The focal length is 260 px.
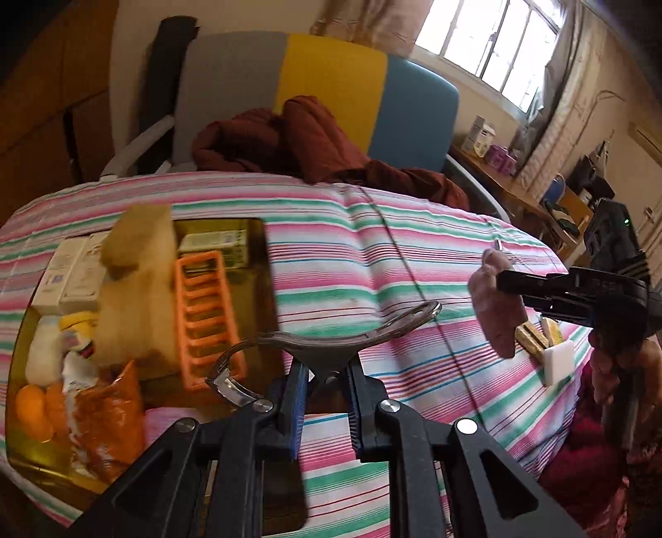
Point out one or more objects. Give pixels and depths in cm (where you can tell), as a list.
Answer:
- orange slotted rack (206,318): 19.4 cm
- tan sponge-like block (140,286): 15.9 cm
- yellow-sided tray (264,265)
- striped tablecloth (371,256): 33.7 cm
- white foam block (558,363)

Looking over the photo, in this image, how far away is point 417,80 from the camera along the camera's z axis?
26.95 inches

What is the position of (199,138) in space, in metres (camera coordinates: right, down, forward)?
(-0.233, -0.277, 0.370)

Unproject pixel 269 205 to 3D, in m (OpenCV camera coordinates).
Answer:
(-0.082, -0.118, 0.350)

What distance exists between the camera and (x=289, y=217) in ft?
1.115

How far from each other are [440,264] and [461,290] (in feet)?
0.174

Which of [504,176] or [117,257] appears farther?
[504,176]

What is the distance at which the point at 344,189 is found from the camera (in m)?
0.446

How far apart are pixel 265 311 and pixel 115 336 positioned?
0.460 feet

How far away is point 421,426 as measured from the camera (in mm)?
66

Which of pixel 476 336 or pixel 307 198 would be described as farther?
pixel 307 198

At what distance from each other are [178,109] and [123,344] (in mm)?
904

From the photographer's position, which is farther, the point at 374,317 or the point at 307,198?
the point at 307,198

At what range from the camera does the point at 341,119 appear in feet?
2.494

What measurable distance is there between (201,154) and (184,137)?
506mm

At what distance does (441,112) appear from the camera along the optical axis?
773 millimetres

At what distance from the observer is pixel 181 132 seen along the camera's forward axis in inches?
26.58

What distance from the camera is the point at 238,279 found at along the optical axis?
0.253 m
